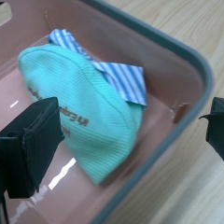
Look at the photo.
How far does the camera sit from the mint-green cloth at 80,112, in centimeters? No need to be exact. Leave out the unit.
19
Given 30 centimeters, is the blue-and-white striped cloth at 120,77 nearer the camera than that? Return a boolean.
True
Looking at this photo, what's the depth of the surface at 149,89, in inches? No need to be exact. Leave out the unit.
10
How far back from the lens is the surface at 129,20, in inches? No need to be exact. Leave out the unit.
8
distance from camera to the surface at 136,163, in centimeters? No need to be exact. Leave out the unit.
21
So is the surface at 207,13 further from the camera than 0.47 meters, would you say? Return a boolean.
False
